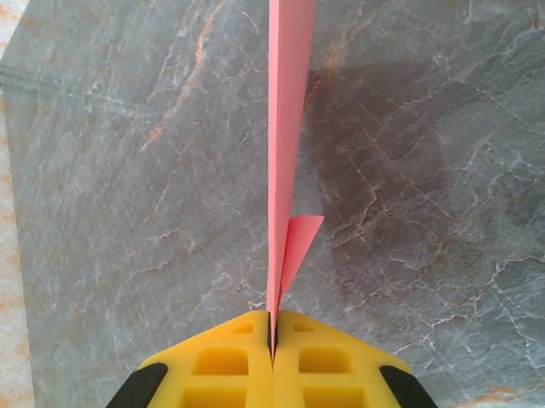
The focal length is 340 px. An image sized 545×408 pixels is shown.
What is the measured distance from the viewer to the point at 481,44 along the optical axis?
0.441 feet

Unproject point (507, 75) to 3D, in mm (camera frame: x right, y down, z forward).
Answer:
(93, -51, 129)

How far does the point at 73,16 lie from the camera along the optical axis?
0.38 m

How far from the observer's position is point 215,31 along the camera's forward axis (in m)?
0.23

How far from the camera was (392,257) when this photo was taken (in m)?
0.16

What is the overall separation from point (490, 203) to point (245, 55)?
0.16 m

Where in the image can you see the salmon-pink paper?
[289, 111]

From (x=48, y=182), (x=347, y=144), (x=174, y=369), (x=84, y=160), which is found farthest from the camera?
(x=48, y=182)

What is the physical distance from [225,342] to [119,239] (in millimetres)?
274

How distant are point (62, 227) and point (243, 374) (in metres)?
0.41

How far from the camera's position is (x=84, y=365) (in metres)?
0.36

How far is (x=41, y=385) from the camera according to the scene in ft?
1.45

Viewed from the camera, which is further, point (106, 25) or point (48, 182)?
point (48, 182)

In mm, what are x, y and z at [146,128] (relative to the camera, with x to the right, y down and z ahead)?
(-105, -65, 285)

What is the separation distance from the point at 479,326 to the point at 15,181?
0.61 m

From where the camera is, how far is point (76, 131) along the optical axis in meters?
0.37

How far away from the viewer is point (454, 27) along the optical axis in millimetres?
141

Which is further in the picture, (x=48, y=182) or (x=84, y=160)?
(x=48, y=182)
